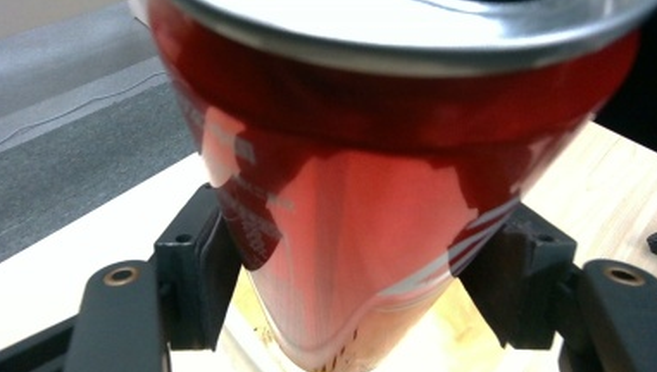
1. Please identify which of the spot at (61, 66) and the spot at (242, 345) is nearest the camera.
the spot at (242, 345)
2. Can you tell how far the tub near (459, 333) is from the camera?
0.307 m
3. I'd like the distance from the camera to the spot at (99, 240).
0.360 m
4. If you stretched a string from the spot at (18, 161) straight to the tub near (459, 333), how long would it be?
1.520 m
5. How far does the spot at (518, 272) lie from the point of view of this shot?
0.075 m
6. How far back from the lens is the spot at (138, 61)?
1.642 m
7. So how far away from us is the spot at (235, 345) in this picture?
0.307 m
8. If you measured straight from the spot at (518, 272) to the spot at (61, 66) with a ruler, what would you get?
2.017 m
